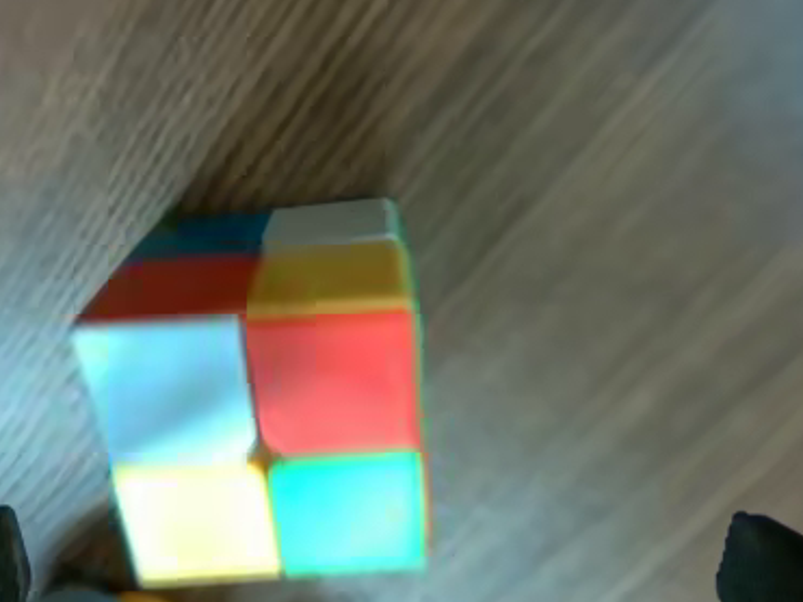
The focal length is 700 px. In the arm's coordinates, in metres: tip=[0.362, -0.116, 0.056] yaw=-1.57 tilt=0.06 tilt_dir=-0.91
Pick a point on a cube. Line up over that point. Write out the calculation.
Cube: pixel (269, 386)
Spot straight below the gripper: (374, 468)
Gap right in the image ≈ -0.016 m
Gap up in the image ≈ 0.015 m
Image right, in the arm's axes = (cos(yaw), sin(yaw)) = (cos(-1.57), sin(-1.57)) = (0.001, -1.000)
Image up, in the arm's axes = (-sin(yaw), cos(yaw)) = (1.000, 0.001)
Move = gap right × image right + gap up × image up = -0.016 × (0.001, -1.000) + 0.015 × (1.000, 0.001) = (0.015, 0.016) m
New position = tip + move = (0.362, -0.116) + (0.015, 0.016) = (0.377, -0.100) m
Length of the move = √(0.015² + 0.016²) = 0.022 m
Already lined up (within 0.02 m)? 0.022 ≥ 0.02, so no
